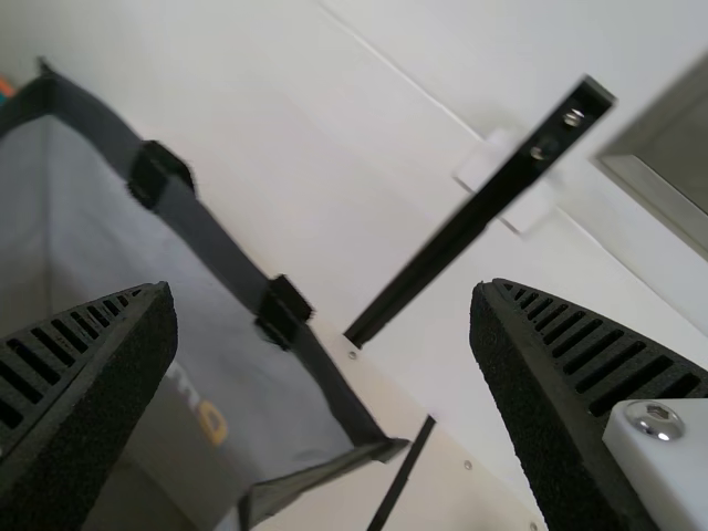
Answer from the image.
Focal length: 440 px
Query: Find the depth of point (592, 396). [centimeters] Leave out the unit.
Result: 7.2
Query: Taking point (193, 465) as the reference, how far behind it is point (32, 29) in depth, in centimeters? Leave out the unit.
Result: 25.2
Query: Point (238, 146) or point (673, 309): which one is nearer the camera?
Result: point (673, 309)
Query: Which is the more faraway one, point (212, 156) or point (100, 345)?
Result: point (212, 156)
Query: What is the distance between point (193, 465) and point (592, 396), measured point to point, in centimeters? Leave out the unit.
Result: 54.4
